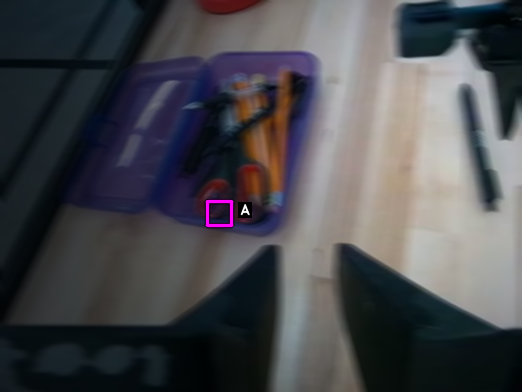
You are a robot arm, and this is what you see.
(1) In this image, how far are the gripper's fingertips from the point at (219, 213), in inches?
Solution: approx. 9.5 inches
